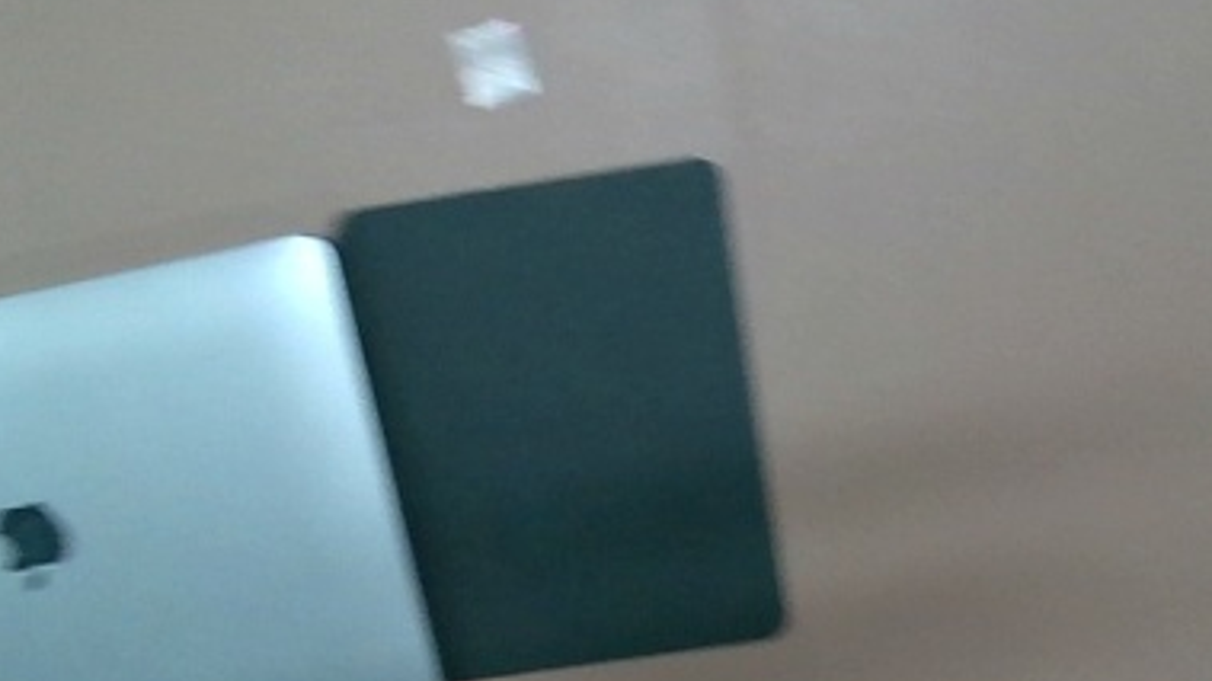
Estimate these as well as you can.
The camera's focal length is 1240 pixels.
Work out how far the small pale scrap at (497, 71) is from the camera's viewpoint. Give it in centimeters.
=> 49.5
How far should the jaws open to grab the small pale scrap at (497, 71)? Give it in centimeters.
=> 3.1
